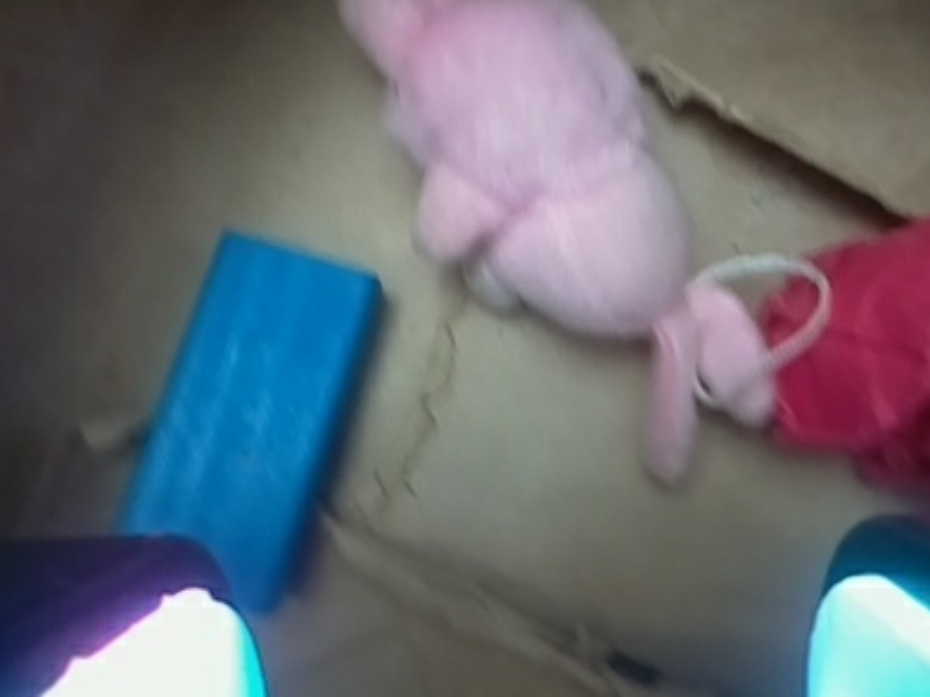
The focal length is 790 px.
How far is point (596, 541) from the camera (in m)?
0.157
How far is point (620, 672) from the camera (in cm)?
15.2
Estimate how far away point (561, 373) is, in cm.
16.1
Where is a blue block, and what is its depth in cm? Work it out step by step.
Position in the image: (236, 470)
Opposite edges: (167, 389), (339, 452)
Size in the image = sqrt((339 - 167)^2 + (452 - 389)^2) = 183 px
Physical size ≈ 3.3 cm
Depth = focal length * physical size / size in the image = 790 * 3.3 / 183 = 14.2 cm
